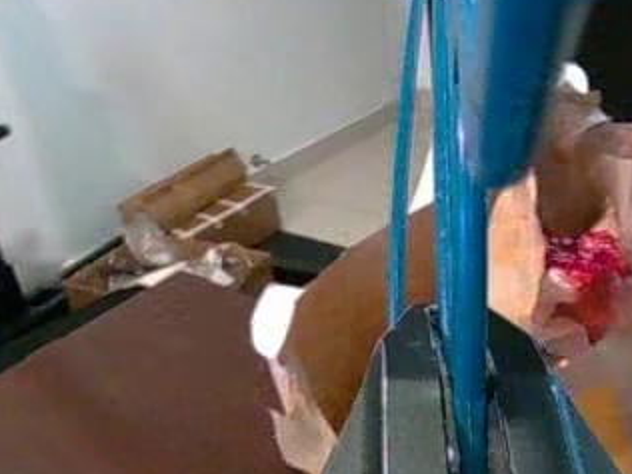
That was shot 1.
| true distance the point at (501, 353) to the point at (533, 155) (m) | 0.033 |
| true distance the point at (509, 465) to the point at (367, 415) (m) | 0.018 |
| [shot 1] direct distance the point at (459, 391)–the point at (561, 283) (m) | 0.210 |
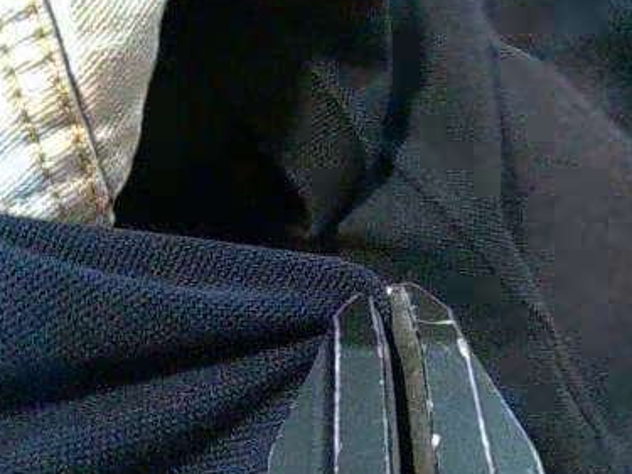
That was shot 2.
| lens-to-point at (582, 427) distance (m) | 0.118 |
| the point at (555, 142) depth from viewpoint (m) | 0.154 |
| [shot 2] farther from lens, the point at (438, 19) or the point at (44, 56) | point at (438, 19) |
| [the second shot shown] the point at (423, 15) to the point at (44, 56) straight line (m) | 0.093 |
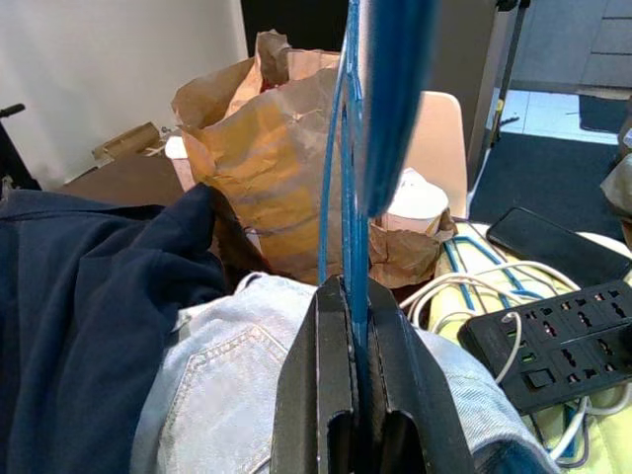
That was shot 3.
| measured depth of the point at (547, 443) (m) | 0.327 |
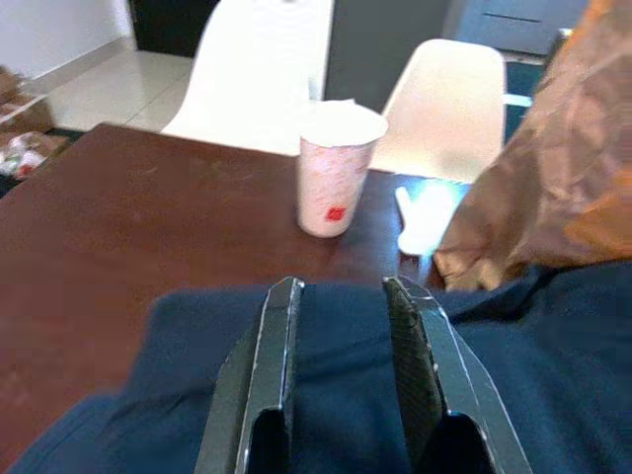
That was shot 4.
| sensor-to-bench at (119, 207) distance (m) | 0.432 |
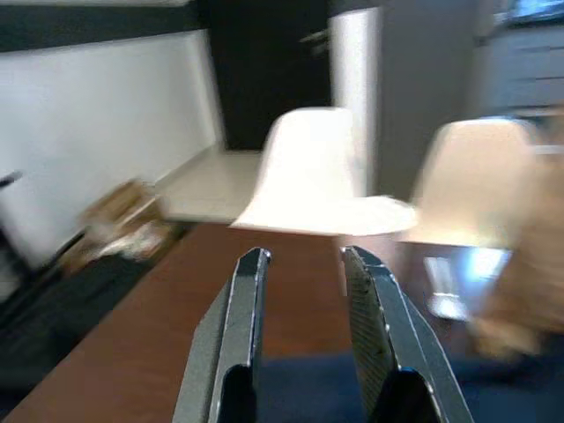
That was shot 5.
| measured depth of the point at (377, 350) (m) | 0.076 |
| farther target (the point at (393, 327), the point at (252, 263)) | point at (252, 263) |
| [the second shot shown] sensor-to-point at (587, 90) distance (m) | 0.182 |
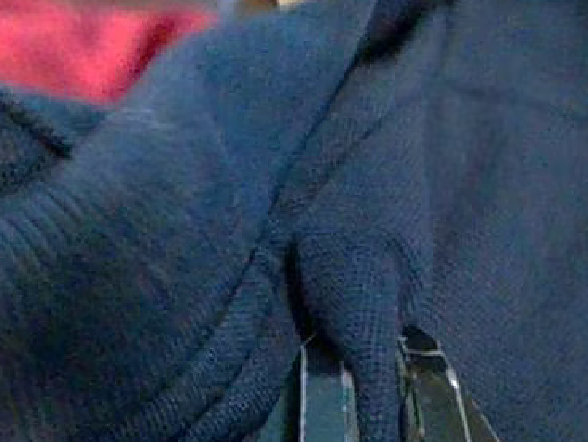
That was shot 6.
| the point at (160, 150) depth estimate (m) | 0.086 |
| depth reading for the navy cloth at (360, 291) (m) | 0.090 |
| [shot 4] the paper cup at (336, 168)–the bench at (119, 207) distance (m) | 0.251 |
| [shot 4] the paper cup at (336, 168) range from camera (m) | 0.340 |
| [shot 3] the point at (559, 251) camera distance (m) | 0.521 |
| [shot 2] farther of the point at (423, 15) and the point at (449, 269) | point at (423, 15) |
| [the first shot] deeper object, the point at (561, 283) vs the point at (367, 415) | point at (561, 283) |
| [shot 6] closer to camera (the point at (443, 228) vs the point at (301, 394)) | point at (301, 394) |
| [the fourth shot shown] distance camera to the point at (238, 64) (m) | 1.029 |
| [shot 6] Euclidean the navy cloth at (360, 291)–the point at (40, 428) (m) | 0.044 |
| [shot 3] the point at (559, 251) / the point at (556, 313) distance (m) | 0.188 |
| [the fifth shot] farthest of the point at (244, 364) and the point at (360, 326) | point at (360, 326) |
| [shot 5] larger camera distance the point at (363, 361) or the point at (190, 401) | point at (363, 361) |
